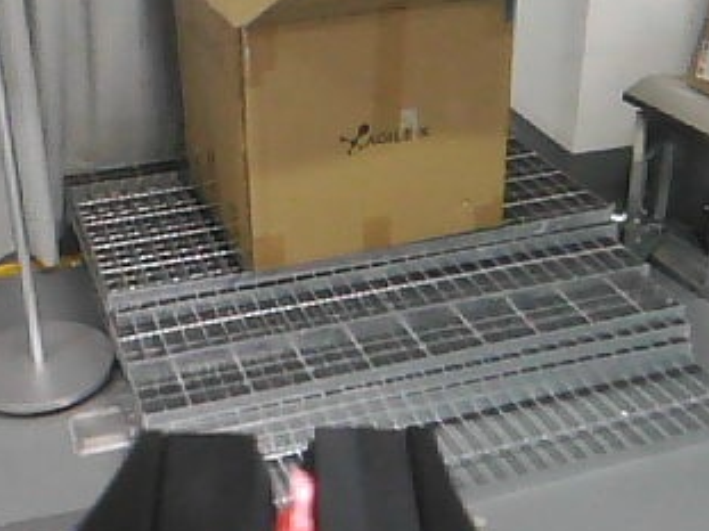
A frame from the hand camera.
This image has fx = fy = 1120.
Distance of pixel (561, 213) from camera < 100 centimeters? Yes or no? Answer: no
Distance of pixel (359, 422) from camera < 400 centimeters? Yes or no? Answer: yes
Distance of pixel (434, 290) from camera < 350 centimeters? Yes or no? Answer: yes
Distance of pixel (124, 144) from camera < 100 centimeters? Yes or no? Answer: no
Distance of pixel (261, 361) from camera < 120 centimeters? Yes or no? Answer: no
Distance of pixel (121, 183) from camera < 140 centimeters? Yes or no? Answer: no
